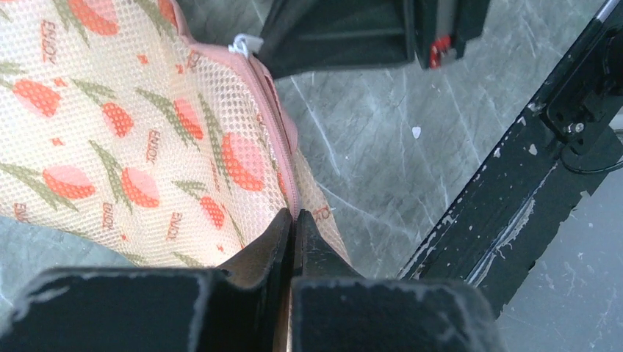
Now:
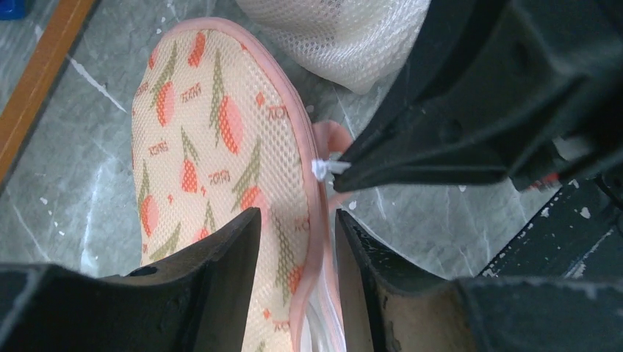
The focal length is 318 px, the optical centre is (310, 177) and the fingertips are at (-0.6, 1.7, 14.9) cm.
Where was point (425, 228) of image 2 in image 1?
[381, 180]
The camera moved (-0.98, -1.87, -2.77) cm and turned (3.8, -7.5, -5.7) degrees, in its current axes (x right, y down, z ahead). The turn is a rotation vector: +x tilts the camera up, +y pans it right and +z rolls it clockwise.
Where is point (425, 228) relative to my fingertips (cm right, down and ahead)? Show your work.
In image 1: (381, 180)
Lens distortion: small
Corrected for the turn = (381, 180) rotated by (-3.8, 7.5, 5.7) degrees = (425, 211)
Shift in y = 211 - 228 = -17 px
Pixels from centre = 211 - 177 = 34 px
Depth = (focal length * move down - pixels from centre * move ahead) / shift = (318 * (-1.87) - 34 * (-2.77)) / (-17) = (-594.66 - (-94.18)) / (-17) = -500.48 / (-17) = 29.4 cm
Right of the camera = (x - centre x) * depth / focal length = (425 - 310) * 29.4 / 318 = 10.6 cm
Down from the camera = (y - centre y) * depth / focal length = (228 - 177) * 29.4 / 318 = 4.7 cm
Offset = (right, down, depth) - fingertips = (10.6, 4.7, 29.4) - (-0.6, 1.7, 14.9) = (11.2, 3.0, 14.5) cm
If I closed now, would that point be between the fingertips? no
